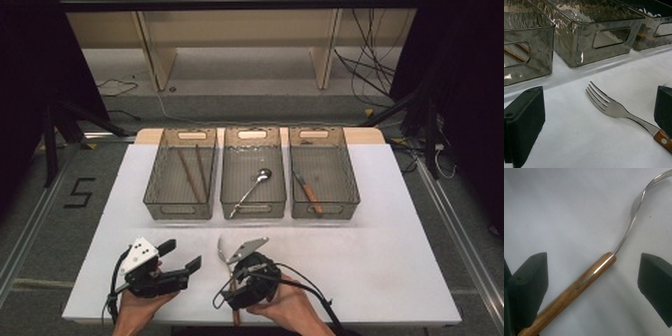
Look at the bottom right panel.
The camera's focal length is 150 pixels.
Q1. closer one? the fork @ 596,269 / the point at 512,262
Reply in plain English.
A1. The fork @ 596,269, by the look of it.

Q2. If you stretched a string from the point at 645,327 straight to the fork @ 596,269, how long would it be? (in metres) Reply in plain English.
A2. The distance is about 0.059 meters.

Q3. Work out how far the point at 565,291 is from the camera's viewpoint. (in metres) Reply in plain English.
A3. Looks like 0.120 meters.

Q4. does the camera sit more than 0.2 meters from the point at 593,260
A4. no

Q5. Depth of the point at 558,236 from the viewer? (in metres) Reply in plain English.
A5. Roughly 0.151 meters.

Q6. For this image, is the camera closer to the point at 643,329 or not, when compared with the point at 571,213?
A6. yes

Q7. Find the distance between the point at 645,327 and the camera. (in metres) Reply in plain English.
A7. Somewhere near 0.120 meters.

